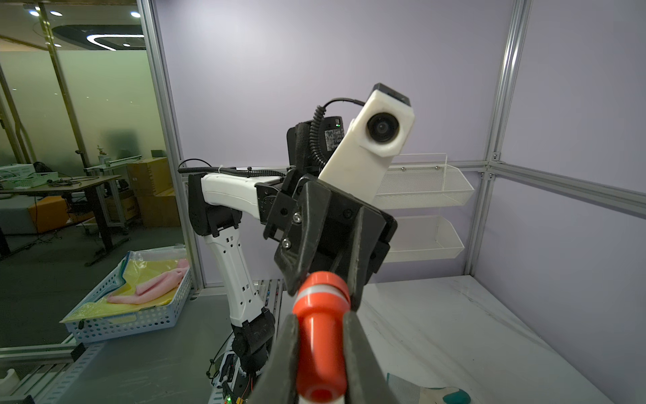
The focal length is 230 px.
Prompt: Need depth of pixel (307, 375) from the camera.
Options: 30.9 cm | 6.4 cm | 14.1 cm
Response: 6.4 cm

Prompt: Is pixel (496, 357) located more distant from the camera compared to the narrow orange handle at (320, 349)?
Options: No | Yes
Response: Yes

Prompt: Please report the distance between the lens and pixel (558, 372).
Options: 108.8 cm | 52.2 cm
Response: 52.2 cm

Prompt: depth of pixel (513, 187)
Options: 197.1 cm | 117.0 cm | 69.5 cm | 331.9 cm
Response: 69.5 cm

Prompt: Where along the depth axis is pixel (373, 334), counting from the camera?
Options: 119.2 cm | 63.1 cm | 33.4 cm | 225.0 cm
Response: 63.1 cm

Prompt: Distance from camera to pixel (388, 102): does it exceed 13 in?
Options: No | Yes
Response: No

